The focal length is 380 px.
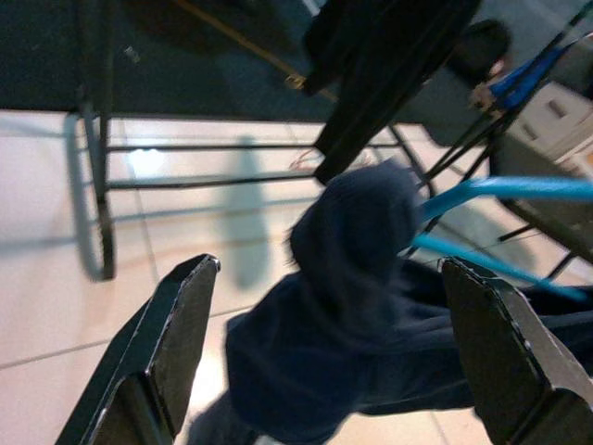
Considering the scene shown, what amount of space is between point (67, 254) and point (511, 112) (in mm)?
1179

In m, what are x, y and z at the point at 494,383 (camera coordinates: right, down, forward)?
(0.043, 0.036, 0.080)

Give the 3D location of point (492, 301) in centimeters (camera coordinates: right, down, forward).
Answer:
(4.5, 1.9, 8.3)

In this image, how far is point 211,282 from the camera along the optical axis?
105 mm

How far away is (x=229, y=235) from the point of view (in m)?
0.957

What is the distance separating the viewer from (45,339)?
2.266 ft

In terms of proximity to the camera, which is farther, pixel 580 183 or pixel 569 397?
pixel 580 183

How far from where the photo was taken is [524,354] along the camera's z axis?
0.233 feet

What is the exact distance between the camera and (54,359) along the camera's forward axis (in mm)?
679

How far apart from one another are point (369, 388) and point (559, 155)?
4.842 ft

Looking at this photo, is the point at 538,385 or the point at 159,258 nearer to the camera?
the point at 538,385

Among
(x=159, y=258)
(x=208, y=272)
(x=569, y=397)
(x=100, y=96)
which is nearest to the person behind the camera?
(x=569, y=397)

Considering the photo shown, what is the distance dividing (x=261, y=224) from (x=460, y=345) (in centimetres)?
93.6

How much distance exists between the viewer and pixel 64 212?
0.835 meters

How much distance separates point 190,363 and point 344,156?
0.737 metres

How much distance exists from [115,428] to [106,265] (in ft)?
2.590

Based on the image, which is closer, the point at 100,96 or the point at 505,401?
the point at 505,401

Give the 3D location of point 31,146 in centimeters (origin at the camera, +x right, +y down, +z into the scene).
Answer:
(-63.9, -17.2, 88.8)

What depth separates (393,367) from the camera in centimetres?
18.8

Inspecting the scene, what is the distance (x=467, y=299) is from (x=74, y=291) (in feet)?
2.752

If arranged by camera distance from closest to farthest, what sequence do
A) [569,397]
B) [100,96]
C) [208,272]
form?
[569,397] → [208,272] → [100,96]

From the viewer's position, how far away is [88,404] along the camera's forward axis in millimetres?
60

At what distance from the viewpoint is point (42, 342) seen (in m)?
0.687
